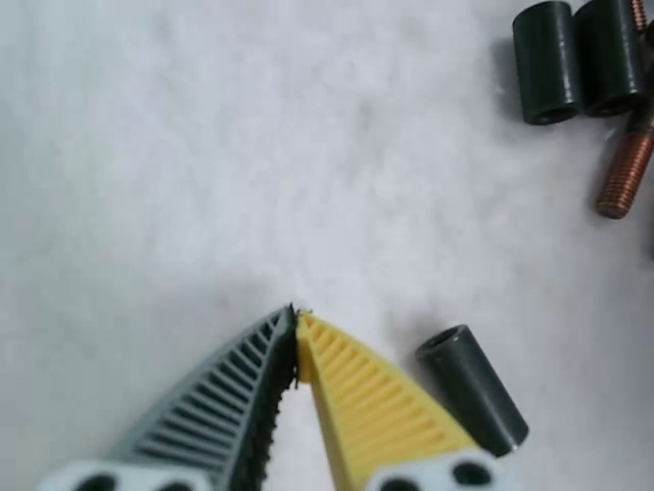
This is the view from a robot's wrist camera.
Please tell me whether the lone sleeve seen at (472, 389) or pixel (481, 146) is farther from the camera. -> pixel (481, 146)
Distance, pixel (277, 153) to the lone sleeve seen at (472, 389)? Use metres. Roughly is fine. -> 0.09 meters
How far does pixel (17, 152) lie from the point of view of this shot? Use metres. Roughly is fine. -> 0.15 meters
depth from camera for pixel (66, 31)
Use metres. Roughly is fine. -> 0.15 meters
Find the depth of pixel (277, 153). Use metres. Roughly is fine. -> 0.15 meters
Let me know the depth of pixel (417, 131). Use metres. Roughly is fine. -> 0.15 meters
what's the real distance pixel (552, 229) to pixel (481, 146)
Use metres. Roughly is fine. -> 0.04 meters
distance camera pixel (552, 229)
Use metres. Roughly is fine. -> 0.15 meters
